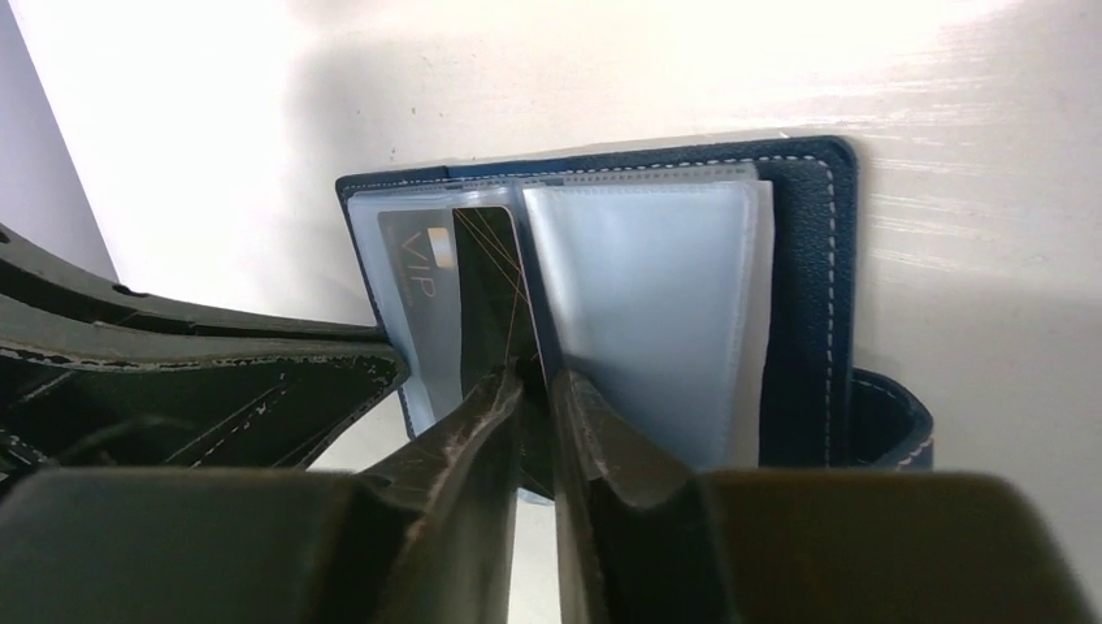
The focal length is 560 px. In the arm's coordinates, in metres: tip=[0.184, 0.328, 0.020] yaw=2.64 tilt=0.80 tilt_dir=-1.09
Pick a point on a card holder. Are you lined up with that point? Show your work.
Card holder: pixel (844, 419)
Going straight down, the gripper lands at: (540, 376)
Error right in the image ≈ 0.070 m
Error up in the image ≈ 0.019 m (measured in the arm's xy plane; from this camera angle, the point appears below the landing spot)
Image right, in the arm's axes = (cos(yaw), sin(yaw)) = (cos(2.64), sin(2.64)) = (-0.877, 0.481)
Image up, in the arm's axes = (-sin(yaw), cos(yaw)) = (-0.481, -0.877)
Move = error right * image right + error up * image up = 0.070 * (-0.877, 0.481) + 0.019 * (-0.481, -0.877) = (-0.071, 0.017) m
Goal = tip + move = (0.184, 0.328) + (-0.071, 0.017) = (0.113, 0.345) m
Distance to move = sqrt((-0.071)^2 + 0.017^2) = 0.073 m
Lined up (within 0.02 m)? 0.073 >= 0.02, so no
